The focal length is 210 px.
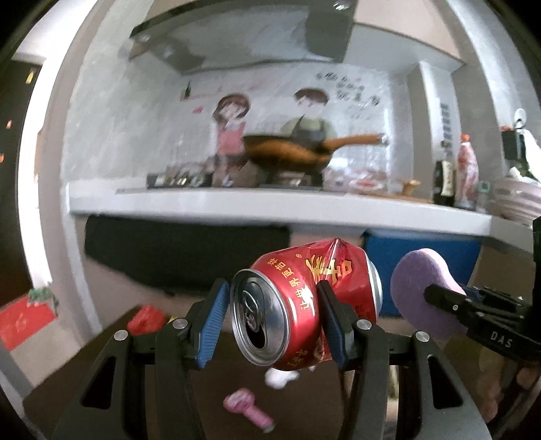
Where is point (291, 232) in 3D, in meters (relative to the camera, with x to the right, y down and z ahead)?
(0.040, 0.008, 0.416)

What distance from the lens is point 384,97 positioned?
30.50 inches

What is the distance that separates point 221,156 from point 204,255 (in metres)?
0.69

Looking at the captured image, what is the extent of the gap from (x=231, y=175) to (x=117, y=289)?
0.72 metres

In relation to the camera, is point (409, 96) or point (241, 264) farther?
point (409, 96)

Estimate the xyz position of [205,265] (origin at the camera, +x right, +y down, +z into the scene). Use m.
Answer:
(-0.144, 0.080, 0.432)

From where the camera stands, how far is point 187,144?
38.40 inches

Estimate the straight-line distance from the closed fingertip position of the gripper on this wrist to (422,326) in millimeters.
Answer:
157

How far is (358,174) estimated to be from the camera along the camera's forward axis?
88.7cm

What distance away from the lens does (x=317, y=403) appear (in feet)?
0.89

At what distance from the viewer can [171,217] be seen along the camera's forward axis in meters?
0.45

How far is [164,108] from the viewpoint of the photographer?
0.94 meters

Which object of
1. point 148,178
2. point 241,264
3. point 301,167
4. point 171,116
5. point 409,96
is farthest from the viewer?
point 171,116

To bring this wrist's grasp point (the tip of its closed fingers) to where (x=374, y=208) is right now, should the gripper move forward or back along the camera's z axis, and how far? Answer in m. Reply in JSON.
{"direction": "forward", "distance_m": 0.224}

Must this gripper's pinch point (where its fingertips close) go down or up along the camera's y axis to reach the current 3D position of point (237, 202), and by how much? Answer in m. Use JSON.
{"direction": "up", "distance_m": 0.085}

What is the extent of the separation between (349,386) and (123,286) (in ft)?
2.25

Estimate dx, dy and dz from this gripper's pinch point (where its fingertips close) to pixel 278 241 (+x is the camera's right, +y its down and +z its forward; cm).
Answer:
(1.3, -1.0, 28.2)

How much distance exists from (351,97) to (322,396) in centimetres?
111.8

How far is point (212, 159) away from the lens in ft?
3.20

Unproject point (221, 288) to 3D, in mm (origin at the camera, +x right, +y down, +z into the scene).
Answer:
(-26, 31, 103)

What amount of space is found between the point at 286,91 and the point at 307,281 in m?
1.02

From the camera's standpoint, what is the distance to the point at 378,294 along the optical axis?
0.12 m

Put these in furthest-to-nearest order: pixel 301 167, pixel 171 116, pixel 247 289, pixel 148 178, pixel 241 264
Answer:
pixel 171 116 → pixel 148 178 → pixel 301 167 → pixel 241 264 → pixel 247 289

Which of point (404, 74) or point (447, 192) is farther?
point (404, 74)

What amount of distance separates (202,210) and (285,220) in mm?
170

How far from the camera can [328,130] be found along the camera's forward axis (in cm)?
86.6

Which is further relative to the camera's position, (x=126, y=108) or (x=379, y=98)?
(x=379, y=98)
